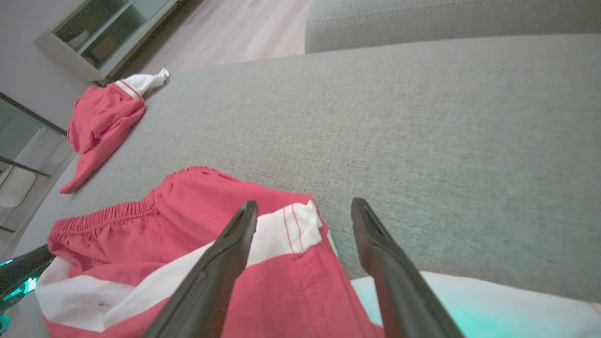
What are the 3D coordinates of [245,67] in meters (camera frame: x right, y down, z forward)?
(-0.080, -0.175, 0.334)

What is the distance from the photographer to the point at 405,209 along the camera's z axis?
140mm

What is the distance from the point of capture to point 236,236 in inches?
3.37

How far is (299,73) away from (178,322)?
0.270 metres

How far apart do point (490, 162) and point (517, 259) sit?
0.057 metres

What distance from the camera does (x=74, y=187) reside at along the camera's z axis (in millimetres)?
342

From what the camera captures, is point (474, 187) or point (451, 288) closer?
point (451, 288)

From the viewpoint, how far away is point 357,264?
0.136m

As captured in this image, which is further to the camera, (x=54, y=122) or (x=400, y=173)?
(x=54, y=122)

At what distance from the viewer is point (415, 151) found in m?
0.156

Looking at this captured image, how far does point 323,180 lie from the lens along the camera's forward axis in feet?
0.564

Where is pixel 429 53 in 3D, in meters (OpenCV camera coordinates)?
(0.120, -0.125, 0.211)

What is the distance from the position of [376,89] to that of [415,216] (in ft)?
0.403

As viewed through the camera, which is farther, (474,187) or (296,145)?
(296,145)

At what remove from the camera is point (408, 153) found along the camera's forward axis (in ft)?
0.515

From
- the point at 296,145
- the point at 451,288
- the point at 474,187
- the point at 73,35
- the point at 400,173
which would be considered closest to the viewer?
the point at 451,288

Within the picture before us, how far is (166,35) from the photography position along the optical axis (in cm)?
191.4

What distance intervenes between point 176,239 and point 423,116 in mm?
201

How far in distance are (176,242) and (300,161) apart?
0.110 m

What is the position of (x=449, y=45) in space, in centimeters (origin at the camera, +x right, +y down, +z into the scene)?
(14.2, -13.6, 21.5)

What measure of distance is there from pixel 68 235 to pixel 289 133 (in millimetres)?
204

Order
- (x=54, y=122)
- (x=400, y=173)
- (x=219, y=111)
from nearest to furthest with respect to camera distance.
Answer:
(x=400, y=173) → (x=219, y=111) → (x=54, y=122)

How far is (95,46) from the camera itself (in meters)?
1.601
